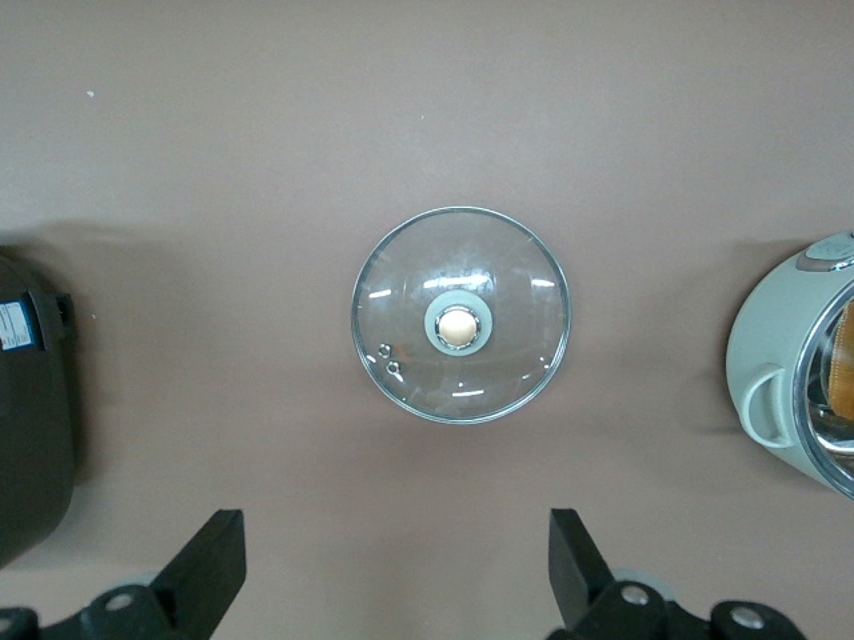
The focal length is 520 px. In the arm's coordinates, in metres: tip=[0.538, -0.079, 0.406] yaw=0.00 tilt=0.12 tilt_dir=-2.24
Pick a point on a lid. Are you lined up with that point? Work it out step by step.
Lid: pixel (461, 296)
Where the gripper would land: (449, 317)
Error right in the image ≈ 0.012 m
Error up in the image ≈ 0.021 m
Image right, in the arm's axes = (cos(yaw), sin(yaw)) = (cos(0.00), sin(0.00)) = (1.000, 0.000)
Image up, in the arm's axes = (-sin(yaw), cos(yaw)) = (0.000, 1.000)
Move = error right × image right + error up × image up = 0.012 × (1.000, 0.000) + 0.021 × (0.000, 1.000) = (0.012, 0.021) m
Target = tip + move = (0.538, -0.079) + (0.012, 0.021) = (0.550, -0.058) m
Distance to move = √(0.012² + 0.021²) = 0.024 m
Lined up (within 0.02 m)? 0.024 ≥ 0.02, so no
